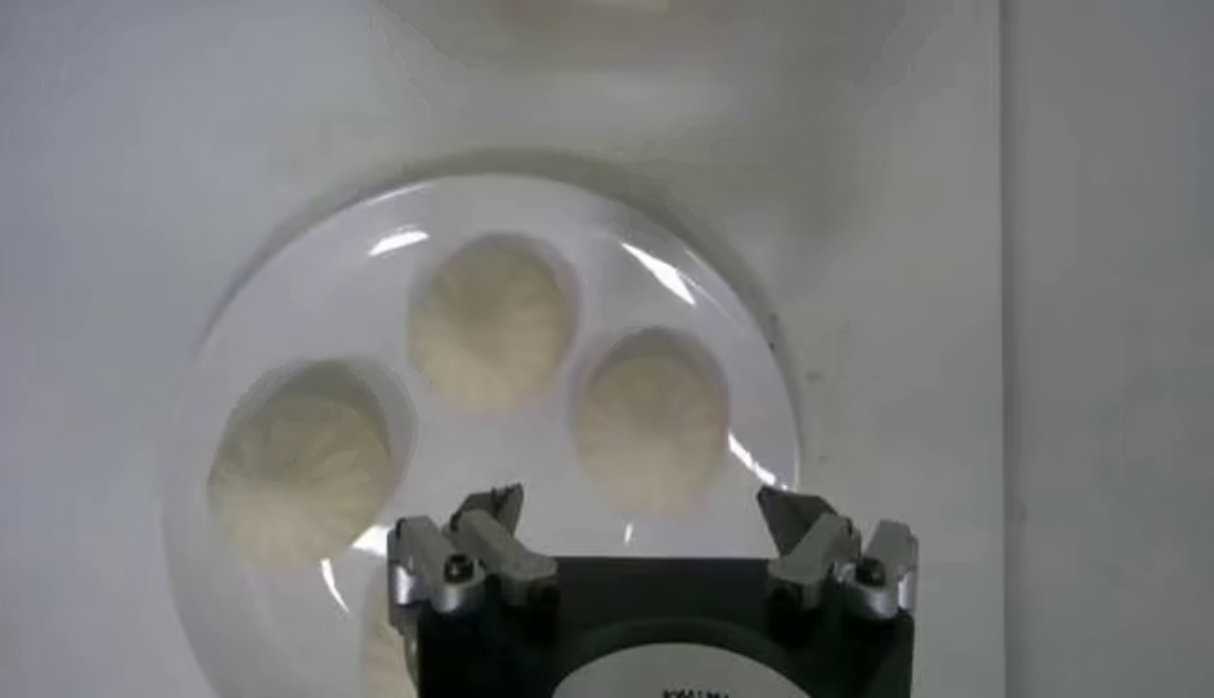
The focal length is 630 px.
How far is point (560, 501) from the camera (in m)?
0.336
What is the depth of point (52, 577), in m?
0.306
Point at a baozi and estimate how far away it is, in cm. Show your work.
Pixel: (651, 418)
Edge pixels: (596, 480), (714, 362)
Size in the image = √((714 - 596)² + (480 - 362)²) = 167 px
True size ≈ 9.0 cm
Depth = focal length · true size / size in the image = 630 · 9.0 / 167 = 34.0 cm
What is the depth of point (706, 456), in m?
0.343
